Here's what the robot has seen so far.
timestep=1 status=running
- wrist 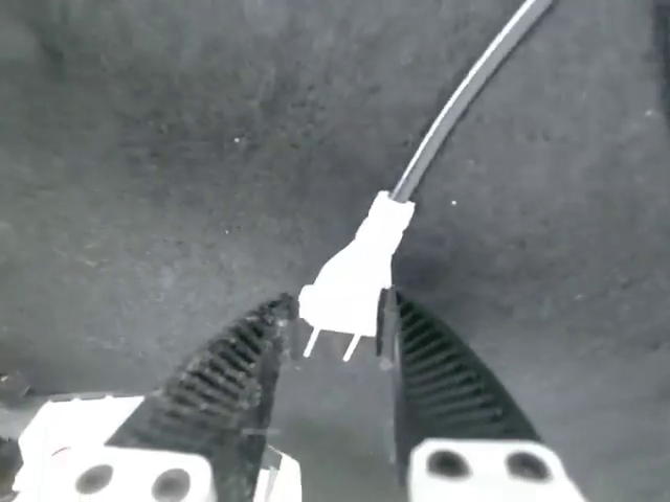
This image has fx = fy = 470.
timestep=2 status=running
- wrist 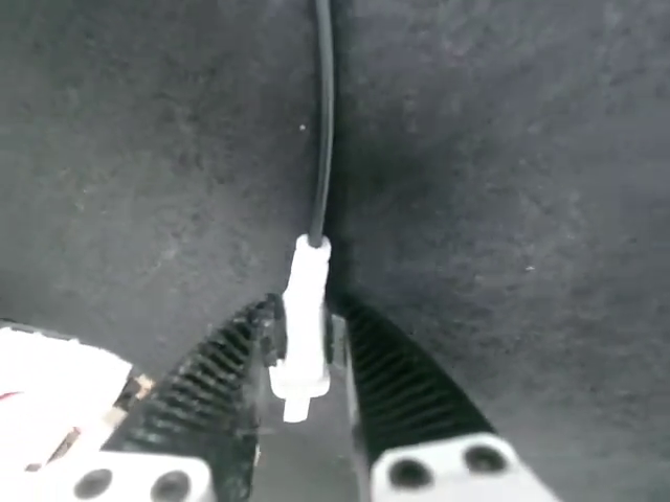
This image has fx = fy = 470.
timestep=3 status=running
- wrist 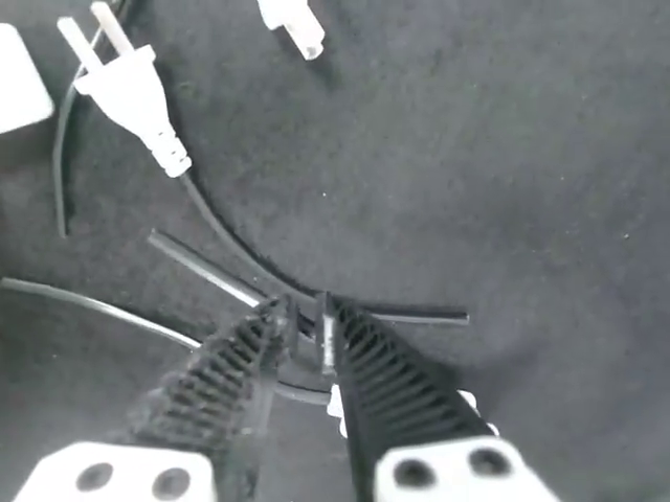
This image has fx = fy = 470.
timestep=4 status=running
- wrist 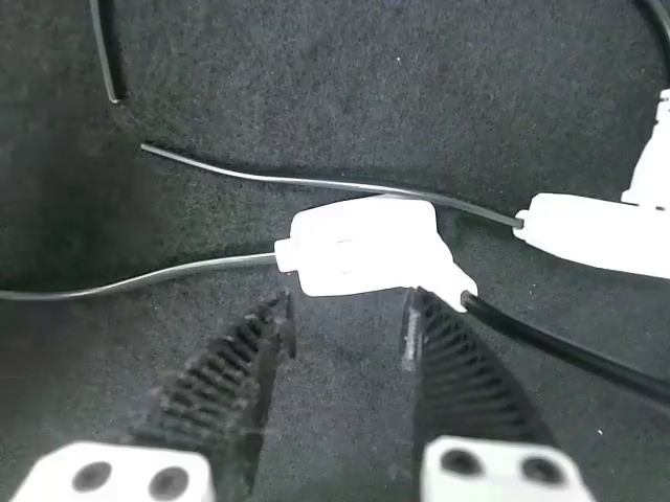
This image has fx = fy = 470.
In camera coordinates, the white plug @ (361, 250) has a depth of 0.154m.
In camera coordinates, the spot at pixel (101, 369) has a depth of 0.202m.
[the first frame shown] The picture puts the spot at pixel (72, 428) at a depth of 0.183m.
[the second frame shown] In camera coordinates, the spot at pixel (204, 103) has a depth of 0.098m.
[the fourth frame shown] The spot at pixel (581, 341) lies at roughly 0.192m from the camera.
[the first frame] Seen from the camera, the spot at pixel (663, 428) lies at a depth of 0.157m.
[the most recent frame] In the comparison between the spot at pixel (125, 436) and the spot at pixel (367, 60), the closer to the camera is the spot at pixel (125, 436).
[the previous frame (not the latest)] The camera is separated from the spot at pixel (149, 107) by 0.150m.
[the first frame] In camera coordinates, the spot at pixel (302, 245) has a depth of 0.134m.
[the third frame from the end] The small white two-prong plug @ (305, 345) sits 0.118m from the camera.
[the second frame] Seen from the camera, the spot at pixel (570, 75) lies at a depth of 0.078m.
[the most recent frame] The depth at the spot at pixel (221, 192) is 0.175m.
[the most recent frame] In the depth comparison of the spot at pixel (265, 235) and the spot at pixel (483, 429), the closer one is the spot at pixel (483, 429).
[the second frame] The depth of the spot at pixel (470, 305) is 0.112m.
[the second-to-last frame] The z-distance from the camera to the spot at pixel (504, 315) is 0.191m.
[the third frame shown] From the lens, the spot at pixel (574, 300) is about 0.189m away.
